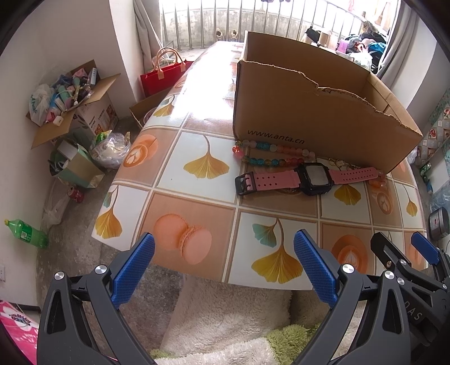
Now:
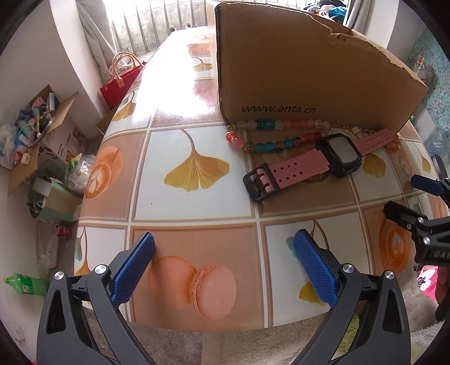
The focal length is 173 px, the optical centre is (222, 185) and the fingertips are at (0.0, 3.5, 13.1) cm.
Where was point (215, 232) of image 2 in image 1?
[207, 206]
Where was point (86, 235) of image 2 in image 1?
[118, 191]
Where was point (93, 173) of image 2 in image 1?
[133, 151]
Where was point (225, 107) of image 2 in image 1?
[236, 128]
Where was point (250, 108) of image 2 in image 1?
[253, 132]
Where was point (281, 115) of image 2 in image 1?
[276, 141]
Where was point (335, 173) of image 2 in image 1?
[304, 190]
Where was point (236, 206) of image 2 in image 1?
[226, 194]
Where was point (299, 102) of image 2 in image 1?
[291, 134]
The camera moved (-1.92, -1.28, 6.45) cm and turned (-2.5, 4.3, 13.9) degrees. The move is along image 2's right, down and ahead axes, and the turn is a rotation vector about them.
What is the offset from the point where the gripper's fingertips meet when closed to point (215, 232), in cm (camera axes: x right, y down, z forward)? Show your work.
In image 1: (207, 206)
Lens distortion: small
Without the rotation = (207, 206) rotated by (2.5, -4.3, -13.9) degrees = (199, 203)
Parallax in y = 203 - 232 = -29 px
Pixels from centre = 203 - 185 = 18 px
Depth = (focal length × move down - pixels from centre × move ahead) / parallax = (173 × (-1.28) - 18 × 6.45) / (-29) = (-221.44 - 116.1) / (-29) = -337.54 / (-29) = 11.6 cm
Right of the camera = (x - centre x) × depth / focal length = (215 - 222) × 11.6 / 173 = -0.5 cm
Down from the camera = (y - centre y) × depth / focal length = (232 - 185) × 11.6 / 173 = 3.2 cm
From the fingertips = (right, down, depth) - fingertips = (-0.5, 3.2, 11.6) - (0.0, 3.5, 13.1) = (-0.5, -0.3, -1.5) cm
Between the fingers? yes
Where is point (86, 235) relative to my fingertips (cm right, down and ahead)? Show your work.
In image 1: (118, 191)
Lens distortion: too large to triangulate
Depth ≈ 11.2 cm
Right of the camera ≈ -12.0 cm
Down from the camera ≈ 4.4 cm
From the fingertips = (right, down, depth) - fingertips = (-12.0, 4.4, 11.2) - (0.0, 3.5, 13.1) = (-12.0, 0.9, -1.9) cm
Between the fingers? no
